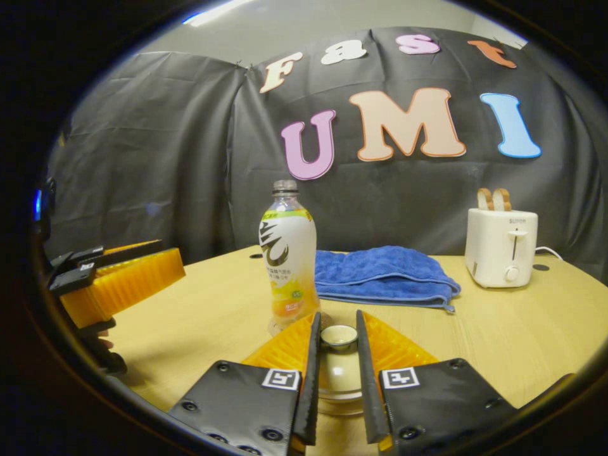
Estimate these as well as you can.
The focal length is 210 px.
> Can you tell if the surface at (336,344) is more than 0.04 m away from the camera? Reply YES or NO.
YES
